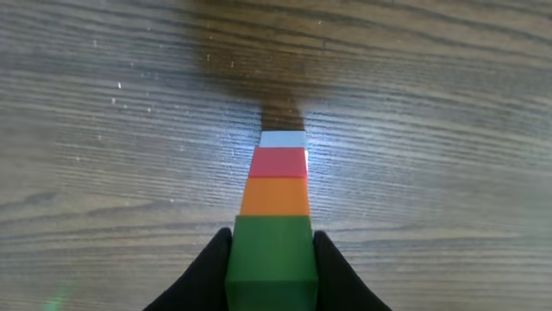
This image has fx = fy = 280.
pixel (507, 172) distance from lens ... 176 mm.
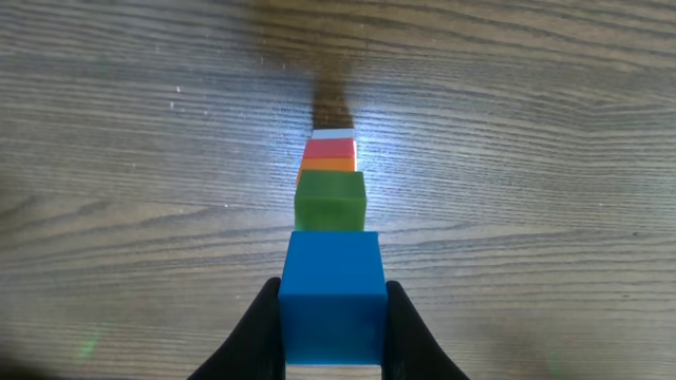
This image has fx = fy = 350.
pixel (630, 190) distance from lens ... 235 mm.
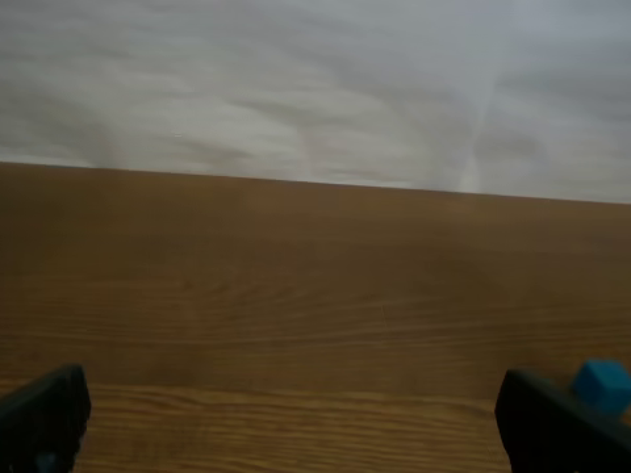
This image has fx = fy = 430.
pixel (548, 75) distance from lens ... 582 mm.
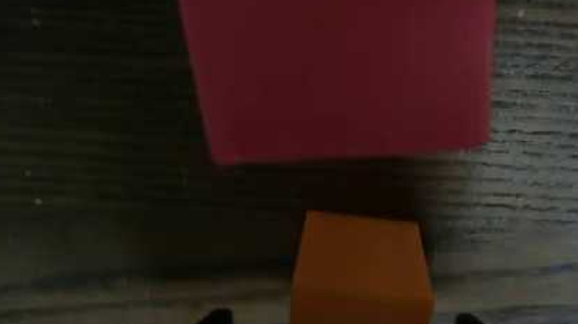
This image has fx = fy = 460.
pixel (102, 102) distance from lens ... 100 mm.
